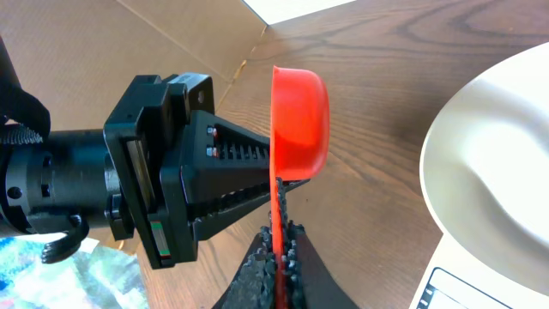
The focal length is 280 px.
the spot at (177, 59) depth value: 0.764 m
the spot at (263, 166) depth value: 0.153 m
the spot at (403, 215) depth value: 0.309 m
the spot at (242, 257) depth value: 0.468 m
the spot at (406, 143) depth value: 0.346 m
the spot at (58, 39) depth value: 0.624 m
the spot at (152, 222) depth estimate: 0.142 m
